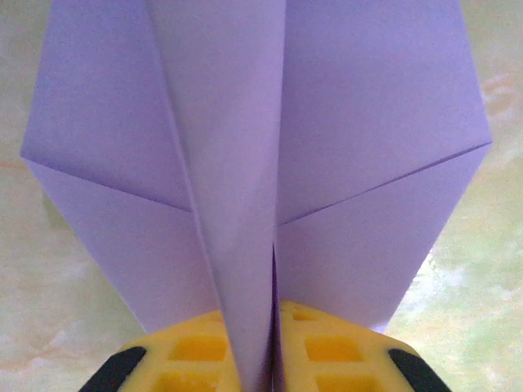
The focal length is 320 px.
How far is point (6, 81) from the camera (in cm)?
7.6
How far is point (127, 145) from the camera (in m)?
0.08
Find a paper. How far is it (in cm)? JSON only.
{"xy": [353, 122], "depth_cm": 7.9}
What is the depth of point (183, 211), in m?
0.09
